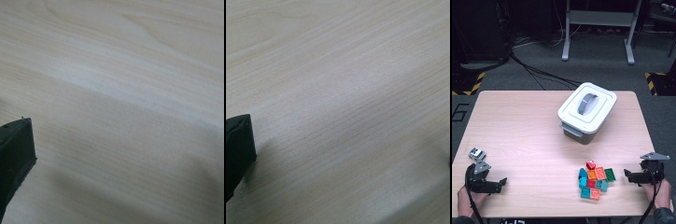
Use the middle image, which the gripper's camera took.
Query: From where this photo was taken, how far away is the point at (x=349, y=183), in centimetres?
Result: roughly 9.5 centimetres
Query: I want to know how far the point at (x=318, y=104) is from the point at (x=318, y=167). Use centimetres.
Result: roughly 3.4 centimetres
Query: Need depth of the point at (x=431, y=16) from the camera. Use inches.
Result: roughly 5.6 inches
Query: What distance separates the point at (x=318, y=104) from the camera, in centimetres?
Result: roughly 11.2 centimetres
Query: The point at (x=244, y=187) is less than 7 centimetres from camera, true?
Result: no
